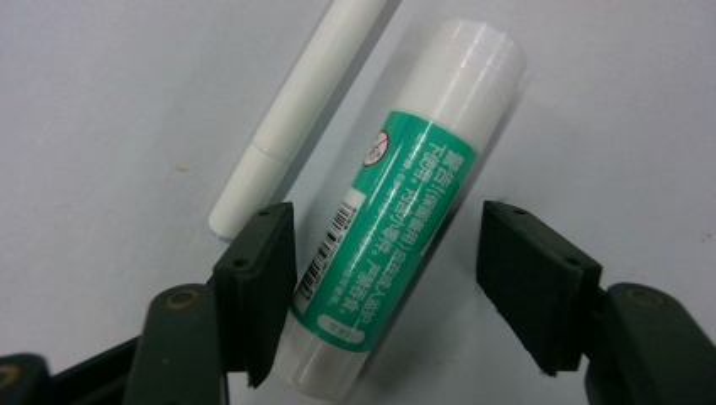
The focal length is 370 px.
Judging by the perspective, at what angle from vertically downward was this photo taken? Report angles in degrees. 6
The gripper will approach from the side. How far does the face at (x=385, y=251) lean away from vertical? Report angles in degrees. 79
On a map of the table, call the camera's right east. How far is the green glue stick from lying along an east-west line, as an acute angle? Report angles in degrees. 62
